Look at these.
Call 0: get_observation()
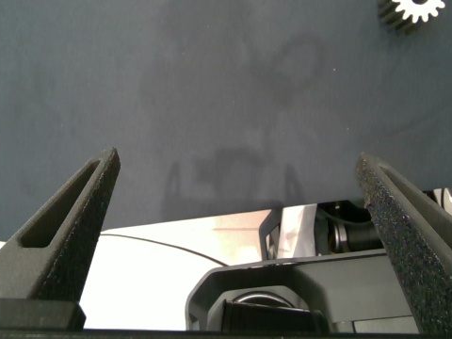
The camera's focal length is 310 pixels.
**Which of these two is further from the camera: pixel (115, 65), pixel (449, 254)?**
Pixel (115, 65) is the farther one.

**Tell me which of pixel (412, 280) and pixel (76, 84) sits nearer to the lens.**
It's pixel (412, 280).

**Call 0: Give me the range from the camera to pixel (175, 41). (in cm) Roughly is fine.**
Looks like 27 cm.

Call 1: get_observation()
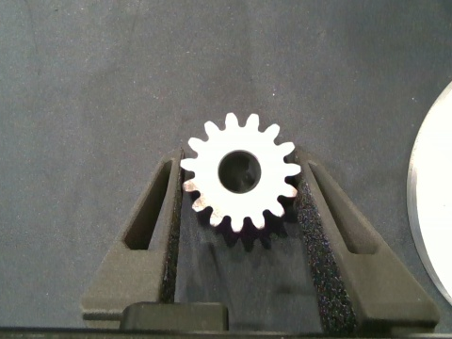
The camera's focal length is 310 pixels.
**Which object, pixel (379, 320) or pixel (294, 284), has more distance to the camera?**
Pixel (294, 284) is the more distant one.

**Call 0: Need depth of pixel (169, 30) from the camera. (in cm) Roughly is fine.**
Maybe 27 cm.

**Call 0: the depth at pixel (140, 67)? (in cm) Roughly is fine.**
About 27 cm from the camera.

